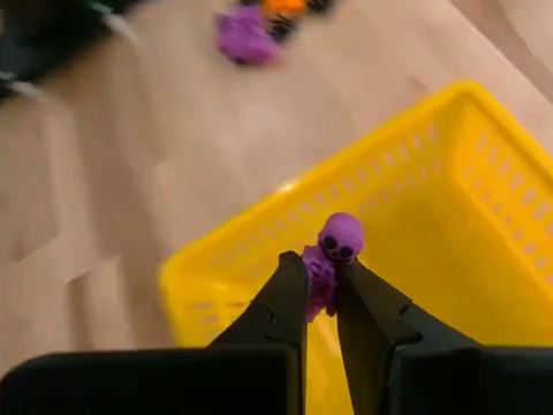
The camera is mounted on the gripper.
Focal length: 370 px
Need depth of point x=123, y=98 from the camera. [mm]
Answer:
Around 302 millimeters.
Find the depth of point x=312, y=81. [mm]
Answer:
About 238 millimeters.
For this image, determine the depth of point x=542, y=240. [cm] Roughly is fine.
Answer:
14 centimeters from the camera.
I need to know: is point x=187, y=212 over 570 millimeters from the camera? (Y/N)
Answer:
N.
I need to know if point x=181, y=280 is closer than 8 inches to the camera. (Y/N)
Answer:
Y.
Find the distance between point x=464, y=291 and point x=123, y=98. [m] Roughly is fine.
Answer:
roughly 0.28 meters
